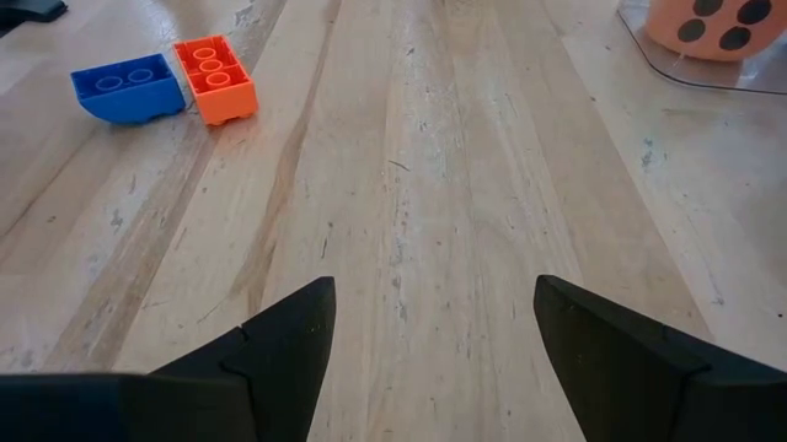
Query: How far should you strafe to line up with the orange brick located at x=214, y=80? I need it in inches.
Result: left by 4.5
Query: Distance of the orange brick located at x=214, y=80 from the lens? I need it in inches. Just the number.
Result: 9.0
